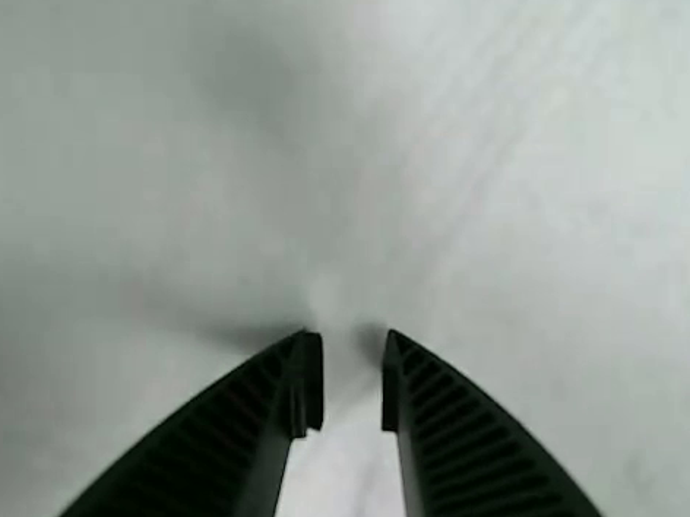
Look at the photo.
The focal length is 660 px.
Measured from the camera, the closer of the spot at (231,79) and the spot at (531,377) is the spot at (231,79).
The spot at (24,222) has a depth from the camera of 14.5 cm.
The distance from the camera to the spot at (104,260) is 14.9 cm.
From where the picture was taken, the spot at (603,89) is about 14.8 cm away.
A straight line from the spot at (208,211) to the spot at (531,377) would be 9.1 cm long.
